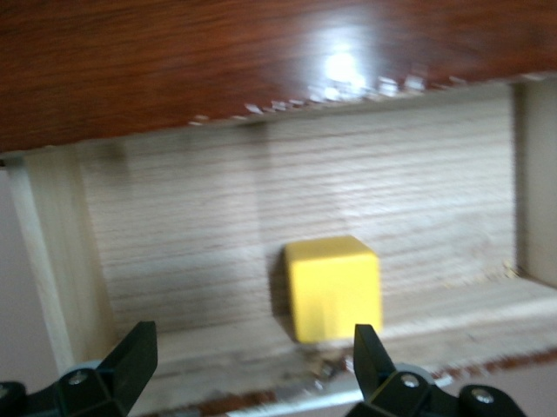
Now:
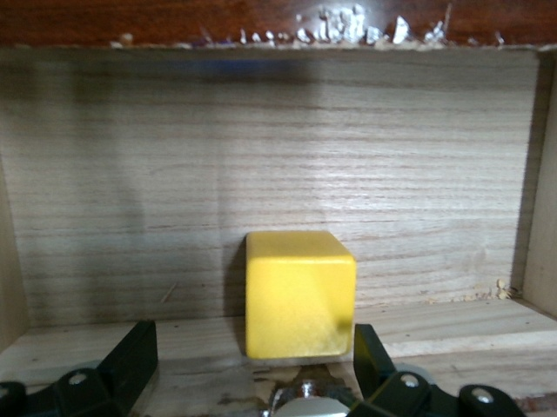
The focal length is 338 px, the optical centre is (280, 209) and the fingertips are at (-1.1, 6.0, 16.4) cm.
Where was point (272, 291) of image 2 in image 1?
[311, 288]
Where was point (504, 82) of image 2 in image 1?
[482, 95]
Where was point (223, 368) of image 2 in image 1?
[279, 354]
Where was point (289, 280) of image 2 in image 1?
[326, 277]
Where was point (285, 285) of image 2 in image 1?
[320, 282]
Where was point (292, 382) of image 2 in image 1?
[336, 358]
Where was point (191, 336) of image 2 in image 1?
[249, 333]
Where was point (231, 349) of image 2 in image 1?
[284, 339]
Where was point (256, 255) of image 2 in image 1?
[294, 261]
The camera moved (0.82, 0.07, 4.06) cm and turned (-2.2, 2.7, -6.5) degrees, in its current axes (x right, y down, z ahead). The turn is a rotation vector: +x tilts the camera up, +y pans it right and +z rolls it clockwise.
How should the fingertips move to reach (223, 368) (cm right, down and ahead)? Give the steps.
Match in image 1: (279, 354)
Lens distortion: small
Corrected for the turn = (279, 354) rotated by (2.2, -2.7, 6.5) degrees = (248, 337)
Disparity in y = 337 - 368 = -31 px
Pixels from centre = 337 - 209 = 128 px
Depth = (focal length * move down - pixels from centre * move ahead) / disparity = (338 * 0.07 - 128 * 4.06) / (-31) = (23.66 - 519.68) / (-31) = -496.02 / (-31) = 16.0 cm
Right of the camera = (x - centre x) * depth / focal length = (223 - 280) * 16.0 / 338 = -2.7 cm
Down from the camera = (y - centre y) * depth / focal length = (368 - 209) * 16.0 / 338 = 7.5 cm
From the fingertips = (right, down, depth) - fingertips = (-2.7, 7.5, 16.0) - (-1.1, 6.0, 16.4) = (-1.6, 1.5, -0.4) cm
Between the fingers? maybe
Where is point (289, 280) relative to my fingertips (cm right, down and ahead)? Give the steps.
Match in image 1: (326, 277)
Lens distortion: small
Corrected for the turn = (326, 277) rotated by (2.2, -2.7, 6.5) degrees = (302, 267)
Disparity in x = 302 - 289 = 13 px
Pixels from centre = 302 - 280 = 22 px
Depth = (focal length * move right - pixels from centre * move ahead) / disparity = (338 * 0.82 - 22 * 4.06) / 13 = (277.16 - 89.32) / 13 = 187.84 / 13 = 14.4 cm
Right of the camera = (x - centre x) * depth / focal length = (289 - 280) * 14.4 / 338 = 0.4 cm
Down from the camera = (y - centre y) * depth / focal length = (280 - 209) * 14.4 / 338 = 3.0 cm
From the fingertips = (right, down, depth) - fingertips = (0.4, 3.0, 14.4) - (-1.1, 6.0, 16.4) = (1.5, -3.0, -2.0) cm
Between the fingers? no
